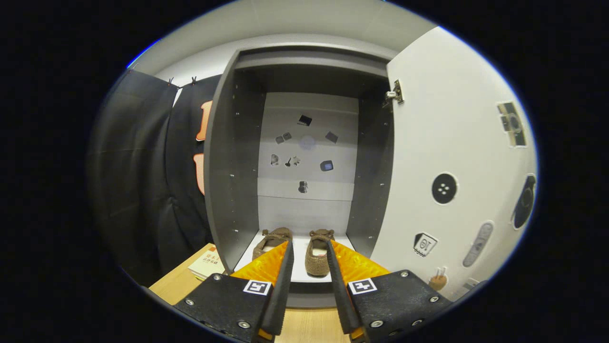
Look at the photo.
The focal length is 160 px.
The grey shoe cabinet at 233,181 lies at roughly 33.0 cm from the camera.
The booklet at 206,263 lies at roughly 46.4 cm from the camera.
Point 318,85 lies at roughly 41.2 cm from the camera.
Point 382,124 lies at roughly 32.6 cm from the camera.
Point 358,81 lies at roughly 32.0 cm from the camera.
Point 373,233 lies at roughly 33.8 cm from the camera.
